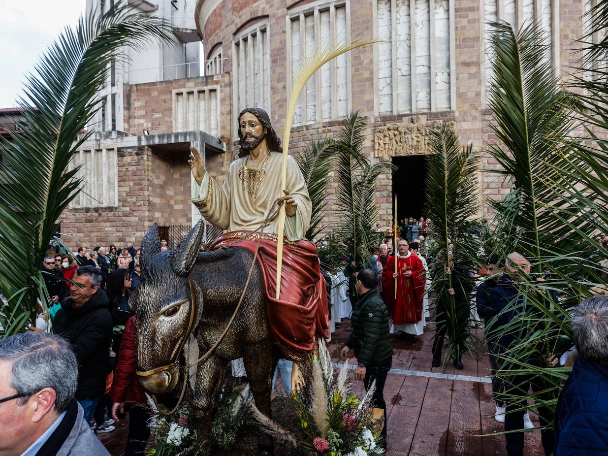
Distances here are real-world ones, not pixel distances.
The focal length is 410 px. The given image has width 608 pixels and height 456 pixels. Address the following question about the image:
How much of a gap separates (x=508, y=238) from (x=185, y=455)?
2864 mm

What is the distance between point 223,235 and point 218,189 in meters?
0.36

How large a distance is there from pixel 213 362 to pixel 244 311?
40cm

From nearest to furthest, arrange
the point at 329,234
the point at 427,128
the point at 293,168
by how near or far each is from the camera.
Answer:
the point at 293,168, the point at 329,234, the point at 427,128

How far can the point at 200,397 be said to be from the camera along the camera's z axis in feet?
8.70

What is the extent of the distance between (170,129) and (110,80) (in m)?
3.52

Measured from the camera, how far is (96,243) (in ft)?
65.4

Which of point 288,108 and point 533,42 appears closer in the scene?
point 288,108

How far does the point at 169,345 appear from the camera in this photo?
2132 mm

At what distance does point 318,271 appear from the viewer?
10.7ft

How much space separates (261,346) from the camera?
272 centimetres

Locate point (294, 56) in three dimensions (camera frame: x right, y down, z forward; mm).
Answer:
(-408, -7101, 17128)

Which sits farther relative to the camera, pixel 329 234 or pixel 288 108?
pixel 329 234

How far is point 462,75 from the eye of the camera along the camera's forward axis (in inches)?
577

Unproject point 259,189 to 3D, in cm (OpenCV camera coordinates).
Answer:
(-33, -29, 309)

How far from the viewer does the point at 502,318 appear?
3880 millimetres

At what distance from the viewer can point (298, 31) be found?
17.0 metres

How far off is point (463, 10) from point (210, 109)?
12.5 metres

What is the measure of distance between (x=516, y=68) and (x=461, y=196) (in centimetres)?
293

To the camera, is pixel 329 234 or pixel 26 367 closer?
pixel 26 367

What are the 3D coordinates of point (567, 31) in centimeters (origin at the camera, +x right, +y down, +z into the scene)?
(908, -676, 1417)

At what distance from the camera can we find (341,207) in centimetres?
869

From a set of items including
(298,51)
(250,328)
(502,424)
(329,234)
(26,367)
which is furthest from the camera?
(298,51)
